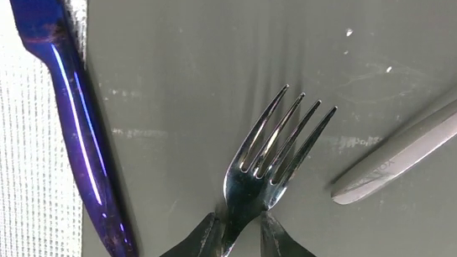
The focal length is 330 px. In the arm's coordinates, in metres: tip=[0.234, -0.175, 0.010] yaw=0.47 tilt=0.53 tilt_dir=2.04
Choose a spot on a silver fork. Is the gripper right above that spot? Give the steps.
Silver fork: pixel (253, 187)
Spot straight below the gripper: (239, 219)
Offset right in the picture ≈ 0.006 m
Offset up in the picture ≈ 0.017 m
Picture right, in the arm's axes = (cos(yaw), sin(yaw)) = (cos(0.47), sin(0.47)) = (0.892, 0.453)
Picture up, in the arm's axes = (-sin(yaw), cos(yaw)) = (-0.453, 0.892)
Move = offset right · picture right + offset up · picture up = 0.006 · (0.892, 0.453) + 0.017 · (-0.453, 0.892) = (-0.002, 0.018) m
Target = tip + move = (0.234, -0.175) + (-0.002, 0.018) = (0.232, -0.157) m
Length of the move = √((-0.002)² + 0.018²) = 0.018 m
Lined up (within 0.02 m)? 0.018 < 0.02, so yes
